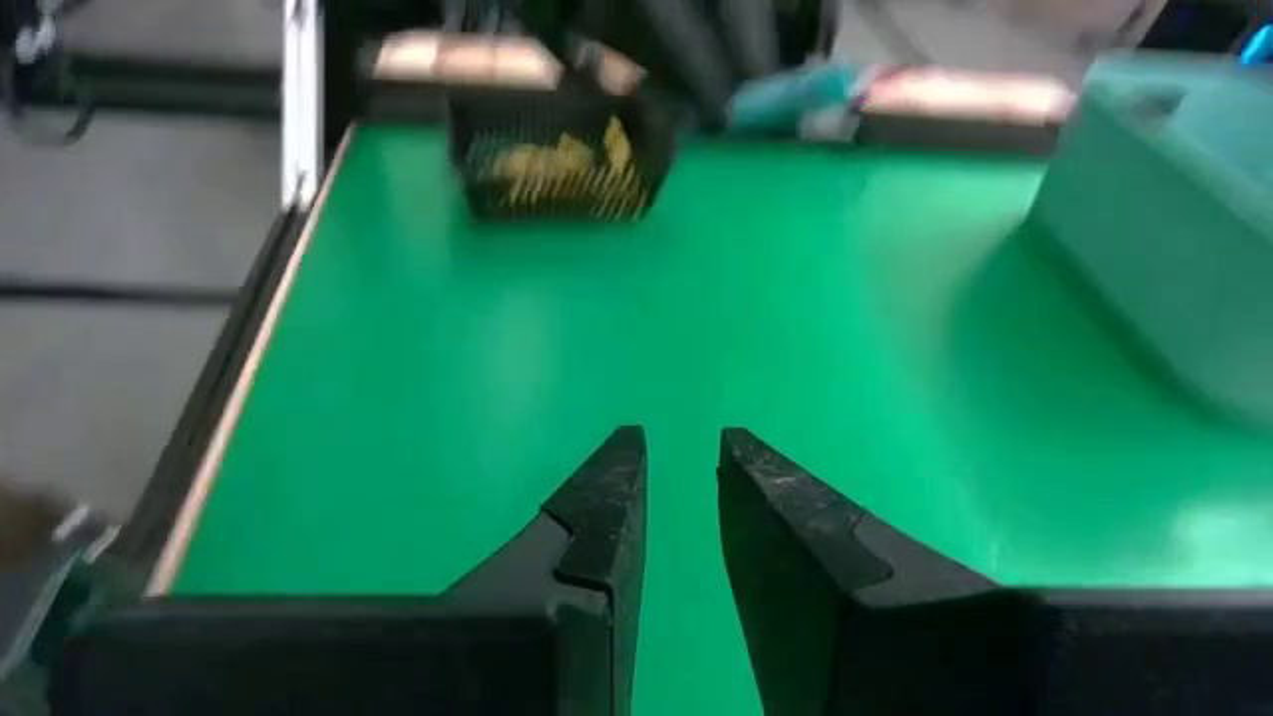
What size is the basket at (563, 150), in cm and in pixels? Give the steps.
Physical size ≈ 17.0 cm
Edges: (452, 153), (673, 153)
Size in the image = 673 - 452 = 221 px
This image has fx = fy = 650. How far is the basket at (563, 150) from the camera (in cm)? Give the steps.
Distance = focal length * physical size / size in the image = 650 * 17.0 / 221 = 50.0 cm
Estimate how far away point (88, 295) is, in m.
1.493
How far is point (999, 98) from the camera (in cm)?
64.9
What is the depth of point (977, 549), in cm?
32.4
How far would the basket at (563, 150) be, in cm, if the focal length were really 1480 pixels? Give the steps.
Distance = focal length * physical size / size in the image = 1480 * 17.0 / 221 = 113.8 cm
